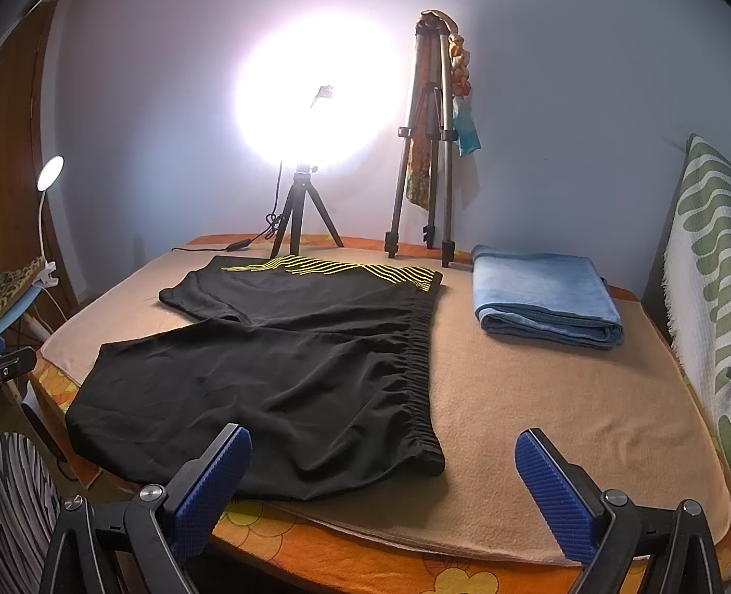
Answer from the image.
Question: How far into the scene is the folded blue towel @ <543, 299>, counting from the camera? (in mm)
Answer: roughly 422 millimeters

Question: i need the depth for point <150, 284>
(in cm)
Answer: roughly 58.7 centimeters

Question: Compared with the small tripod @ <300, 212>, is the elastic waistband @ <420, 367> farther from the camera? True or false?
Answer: false

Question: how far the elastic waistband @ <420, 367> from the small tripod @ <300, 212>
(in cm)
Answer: roughly 39.1 centimeters

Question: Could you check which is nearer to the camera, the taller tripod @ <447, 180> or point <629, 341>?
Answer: point <629, 341>

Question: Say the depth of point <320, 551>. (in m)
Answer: roughly 0.177 meters

